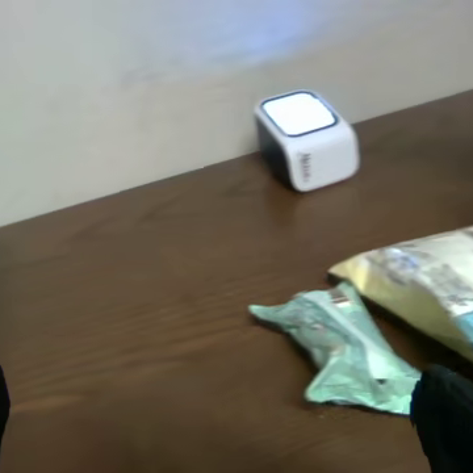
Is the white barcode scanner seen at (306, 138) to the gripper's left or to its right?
To center on the white barcode scanner seen at (306, 138), the arm must translate right.
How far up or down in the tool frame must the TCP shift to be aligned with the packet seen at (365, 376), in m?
The up/down offset of the packet seen at (365, 376) from the tool axis, in the end effector's frame, is 0.113 m down.
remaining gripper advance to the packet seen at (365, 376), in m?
The forward distance from the fingertips along the tool axis to the packet seen at (365, 376) is 0.119 m.
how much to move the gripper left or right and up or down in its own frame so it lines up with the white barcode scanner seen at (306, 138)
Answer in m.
To line the gripper up with the white barcode scanner seen at (306, 138) in its own frame, it should move 0.112 m to the right and 0.039 m down.
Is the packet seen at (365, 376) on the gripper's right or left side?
To reach the packet seen at (365, 376), the hand has to go right.
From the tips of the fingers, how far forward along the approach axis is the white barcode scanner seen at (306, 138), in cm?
For the fingertips to be even with the white barcode scanner seen at (306, 138), the arm must advance 40.6 cm.
